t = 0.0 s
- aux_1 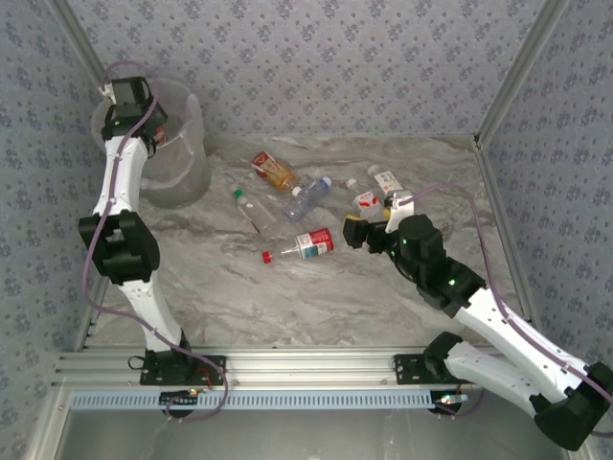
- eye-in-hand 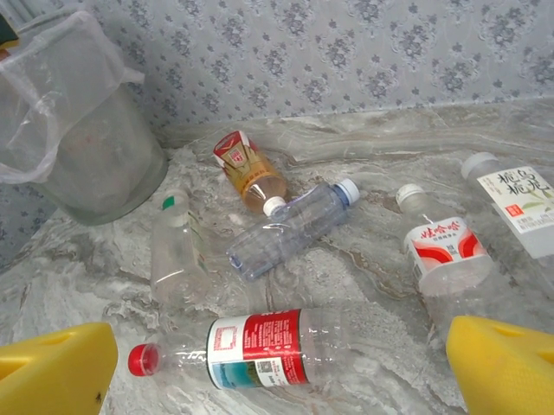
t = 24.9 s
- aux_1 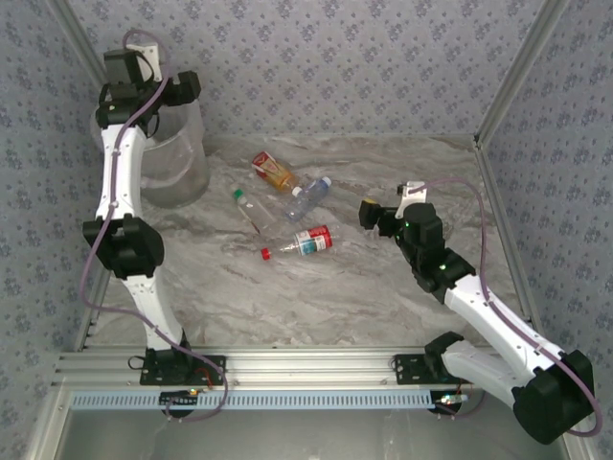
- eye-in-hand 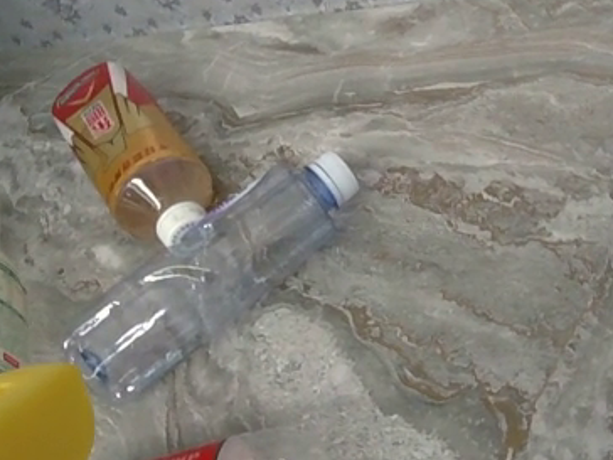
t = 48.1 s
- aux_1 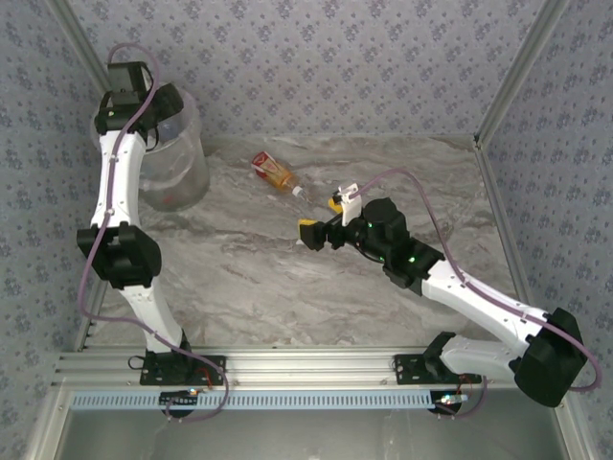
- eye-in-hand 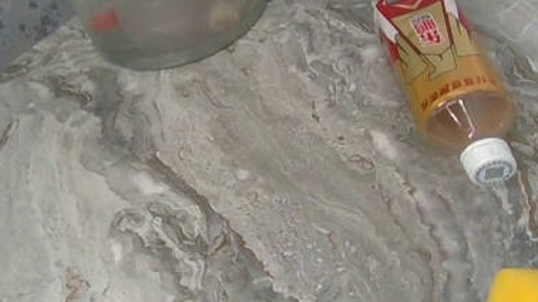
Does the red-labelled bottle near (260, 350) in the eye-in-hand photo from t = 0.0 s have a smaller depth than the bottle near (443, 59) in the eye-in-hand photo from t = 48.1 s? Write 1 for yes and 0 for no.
1
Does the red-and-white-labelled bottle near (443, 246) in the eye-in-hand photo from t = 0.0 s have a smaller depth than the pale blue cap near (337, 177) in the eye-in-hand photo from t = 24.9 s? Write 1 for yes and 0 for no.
1
